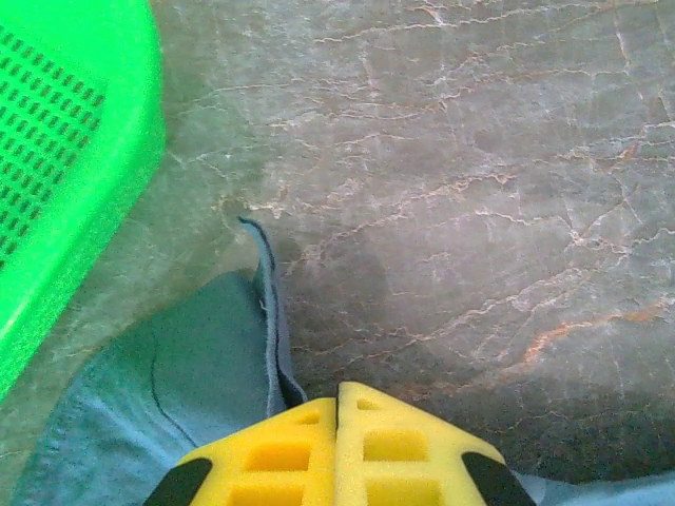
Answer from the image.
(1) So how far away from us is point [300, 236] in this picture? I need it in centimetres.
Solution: Roughly 23 cm
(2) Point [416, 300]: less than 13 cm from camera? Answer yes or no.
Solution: No
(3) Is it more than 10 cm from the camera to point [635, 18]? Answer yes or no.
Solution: Yes
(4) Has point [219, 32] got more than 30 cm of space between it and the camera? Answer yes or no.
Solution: No
